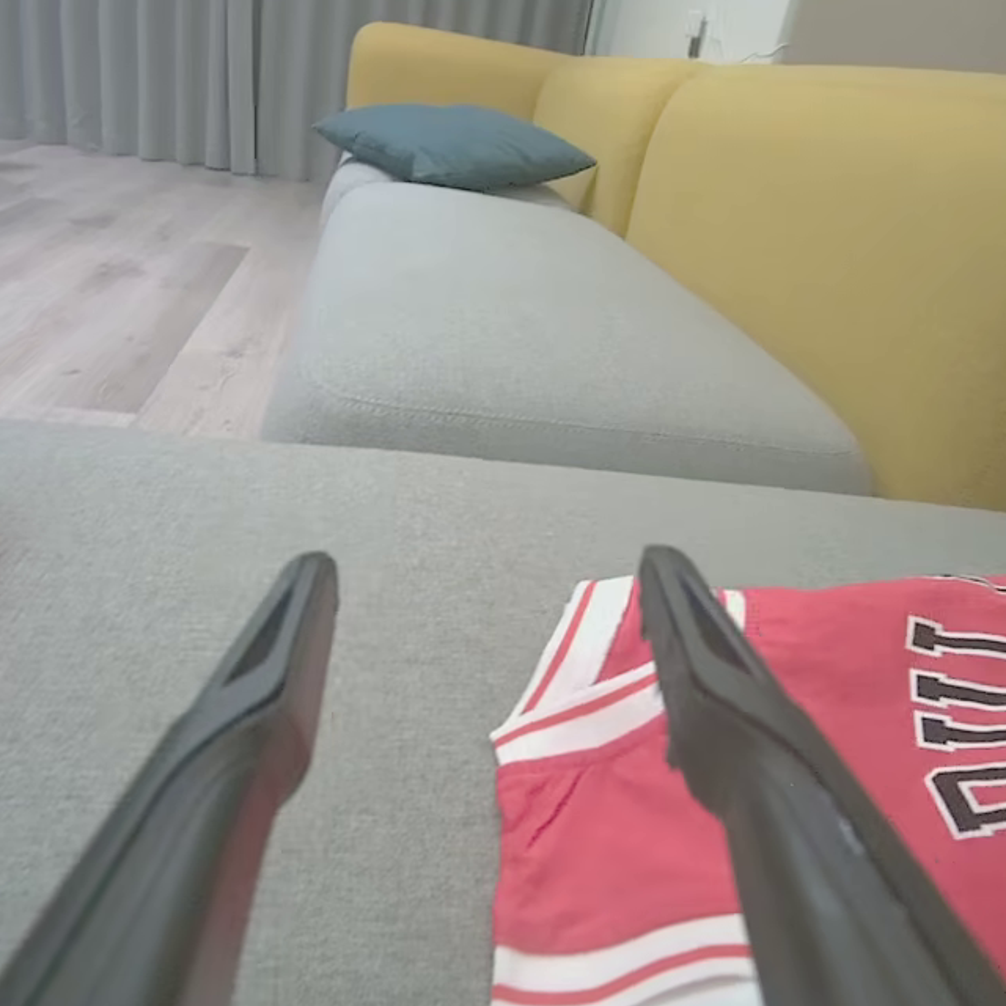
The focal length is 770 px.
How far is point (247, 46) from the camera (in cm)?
317.9
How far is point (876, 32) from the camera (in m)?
1.35
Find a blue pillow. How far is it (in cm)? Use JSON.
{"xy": [472, 148], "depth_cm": 160.3}
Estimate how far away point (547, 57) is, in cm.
262.7
